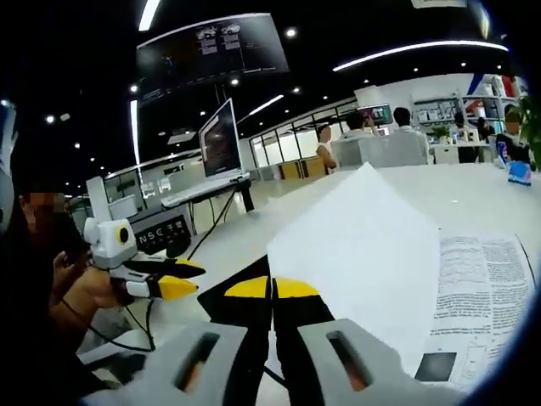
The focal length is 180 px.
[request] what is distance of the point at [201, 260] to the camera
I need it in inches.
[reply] 14.7in.
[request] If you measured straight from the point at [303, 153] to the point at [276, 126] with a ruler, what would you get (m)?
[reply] 1.239m.
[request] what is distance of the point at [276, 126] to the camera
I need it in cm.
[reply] 535.0cm.
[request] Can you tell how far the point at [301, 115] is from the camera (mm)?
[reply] 5187mm.
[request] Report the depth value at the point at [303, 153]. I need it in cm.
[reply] 544.7cm.
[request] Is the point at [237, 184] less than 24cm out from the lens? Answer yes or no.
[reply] No.
